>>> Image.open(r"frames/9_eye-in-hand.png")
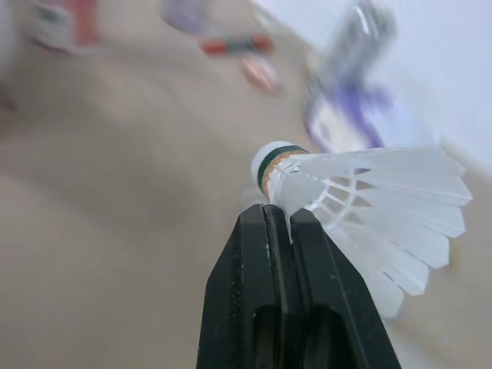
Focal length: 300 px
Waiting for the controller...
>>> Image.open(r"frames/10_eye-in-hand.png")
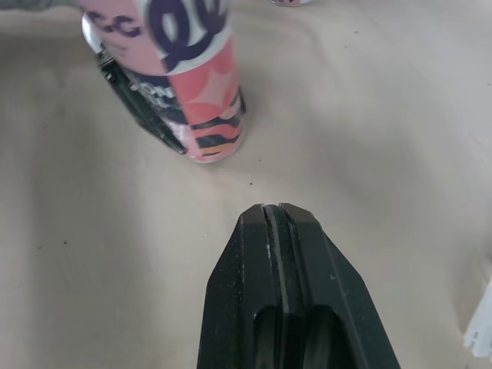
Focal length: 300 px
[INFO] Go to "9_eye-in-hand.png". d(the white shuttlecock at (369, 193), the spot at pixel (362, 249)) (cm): 2.5
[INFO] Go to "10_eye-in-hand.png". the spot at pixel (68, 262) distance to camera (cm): 19.8
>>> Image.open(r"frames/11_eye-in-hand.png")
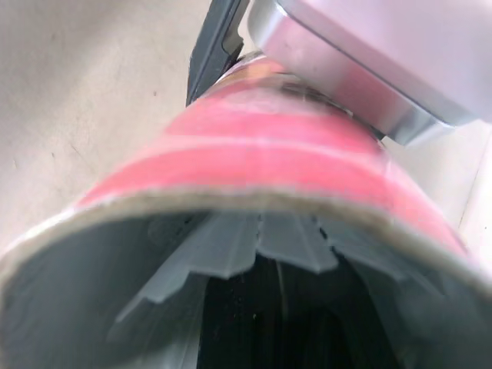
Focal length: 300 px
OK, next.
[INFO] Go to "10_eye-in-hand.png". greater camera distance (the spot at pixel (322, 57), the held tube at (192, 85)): spot at pixel (322, 57)
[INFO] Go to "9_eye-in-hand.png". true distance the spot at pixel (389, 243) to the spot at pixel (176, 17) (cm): 44.8
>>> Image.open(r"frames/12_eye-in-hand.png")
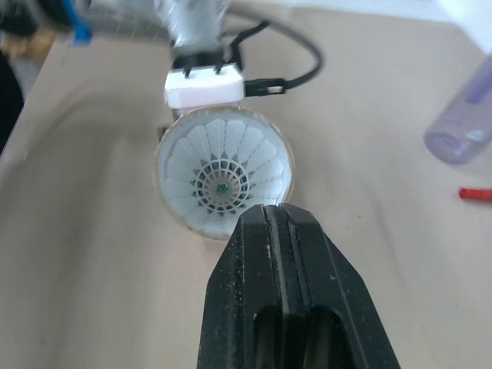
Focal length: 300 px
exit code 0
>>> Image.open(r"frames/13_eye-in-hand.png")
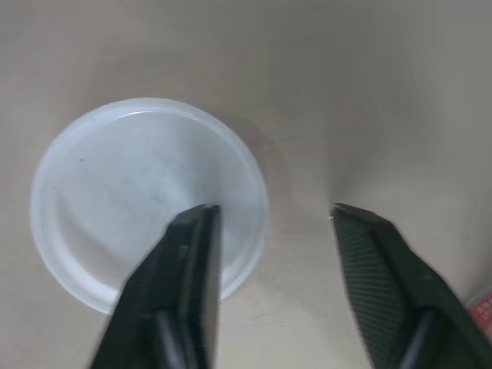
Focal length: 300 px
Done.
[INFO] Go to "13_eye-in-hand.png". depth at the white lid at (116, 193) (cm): 9.6
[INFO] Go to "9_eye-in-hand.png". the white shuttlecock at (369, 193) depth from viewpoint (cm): 11.9
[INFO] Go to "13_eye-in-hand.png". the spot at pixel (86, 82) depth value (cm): 9.4
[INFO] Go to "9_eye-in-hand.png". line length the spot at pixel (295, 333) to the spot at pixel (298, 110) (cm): 40.1
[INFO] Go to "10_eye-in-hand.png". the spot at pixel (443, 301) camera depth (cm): 17.6
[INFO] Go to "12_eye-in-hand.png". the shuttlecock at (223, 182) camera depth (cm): 24.4
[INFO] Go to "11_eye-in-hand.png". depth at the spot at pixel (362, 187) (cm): 3.9
